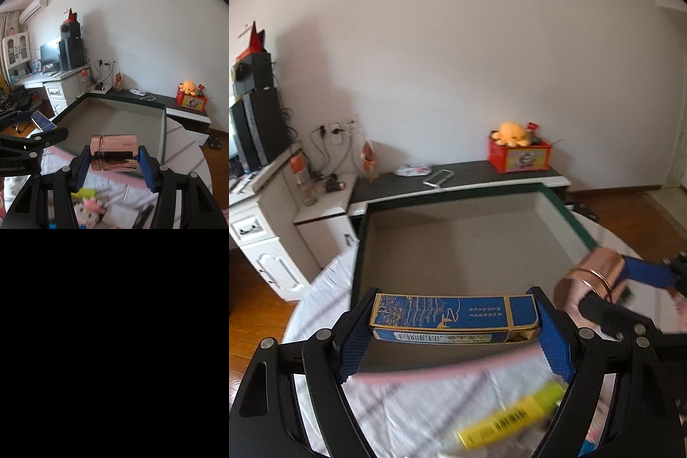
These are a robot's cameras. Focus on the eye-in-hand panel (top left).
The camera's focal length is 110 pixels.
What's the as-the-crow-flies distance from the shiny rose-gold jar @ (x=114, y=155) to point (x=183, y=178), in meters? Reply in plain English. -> The actual distance between the shiny rose-gold jar @ (x=114, y=155) and point (x=183, y=178) is close to 0.067 m.
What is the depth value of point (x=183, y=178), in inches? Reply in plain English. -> The camera is separated from point (x=183, y=178) by 2.3 in.
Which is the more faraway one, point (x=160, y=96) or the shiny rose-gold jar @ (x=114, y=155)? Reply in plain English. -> Seen from the camera, of point (x=160, y=96) and the shiny rose-gold jar @ (x=114, y=155) the further one is point (x=160, y=96).
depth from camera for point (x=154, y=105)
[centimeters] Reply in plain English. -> Point (x=154, y=105) sits 31.2 cm from the camera.
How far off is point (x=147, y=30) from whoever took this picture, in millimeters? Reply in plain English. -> Looking through the camera, point (x=147, y=30) is about 833 mm away.
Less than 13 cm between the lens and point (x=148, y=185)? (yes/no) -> Yes
